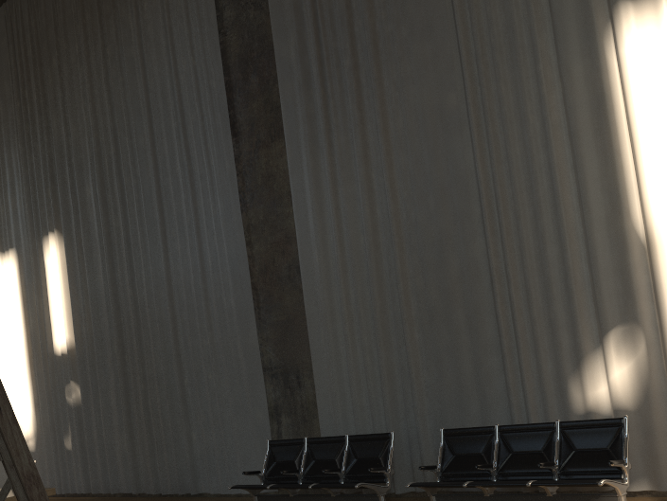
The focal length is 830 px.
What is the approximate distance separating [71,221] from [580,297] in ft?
28.4

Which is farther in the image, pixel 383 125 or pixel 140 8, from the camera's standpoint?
pixel 140 8

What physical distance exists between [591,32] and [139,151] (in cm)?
681

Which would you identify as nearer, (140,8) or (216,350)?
(216,350)

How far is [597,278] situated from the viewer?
7.74 meters

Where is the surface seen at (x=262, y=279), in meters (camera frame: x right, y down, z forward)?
(-0.93, 0.39, 10.83)

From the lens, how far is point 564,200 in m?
8.00

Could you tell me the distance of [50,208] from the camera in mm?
13846

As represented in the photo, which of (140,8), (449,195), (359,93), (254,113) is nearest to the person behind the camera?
(449,195)

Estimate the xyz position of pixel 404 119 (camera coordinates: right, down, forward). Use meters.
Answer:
(0.77, -1.41, 9.26)

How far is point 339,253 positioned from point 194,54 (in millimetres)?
3815

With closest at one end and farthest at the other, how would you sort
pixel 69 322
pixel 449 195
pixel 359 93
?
pixel 449 195 < pixel 359 93 < pixel 69 322

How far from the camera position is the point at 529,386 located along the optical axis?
321 inches

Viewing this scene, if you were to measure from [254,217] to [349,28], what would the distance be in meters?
2.70

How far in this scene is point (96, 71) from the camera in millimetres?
12997

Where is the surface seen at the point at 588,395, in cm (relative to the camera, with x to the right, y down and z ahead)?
(238, 135, 774)

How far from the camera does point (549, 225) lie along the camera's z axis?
26.6ft

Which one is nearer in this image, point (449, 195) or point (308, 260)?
point (449, 195)

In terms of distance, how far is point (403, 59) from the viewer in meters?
9.28

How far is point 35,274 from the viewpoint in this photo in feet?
46.1

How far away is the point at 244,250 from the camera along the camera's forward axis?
428 inches

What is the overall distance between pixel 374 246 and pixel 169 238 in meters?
3.67

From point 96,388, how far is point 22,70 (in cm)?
571
